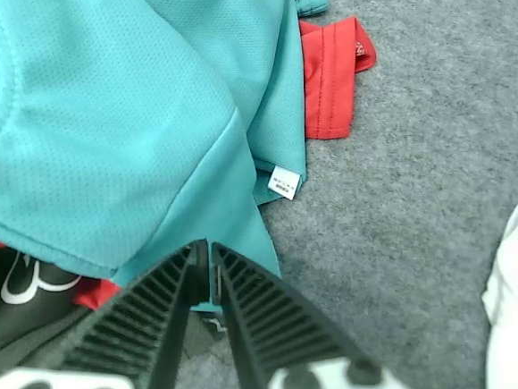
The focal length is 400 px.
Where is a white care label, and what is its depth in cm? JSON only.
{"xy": [284, 182], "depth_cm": 19.3}
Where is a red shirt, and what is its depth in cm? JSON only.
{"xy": [331, 75], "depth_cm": 21.0}
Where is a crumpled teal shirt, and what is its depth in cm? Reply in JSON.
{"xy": [107, 103], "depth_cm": 12.0}
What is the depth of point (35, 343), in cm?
15.2
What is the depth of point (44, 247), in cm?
10.2
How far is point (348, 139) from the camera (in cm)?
22.2
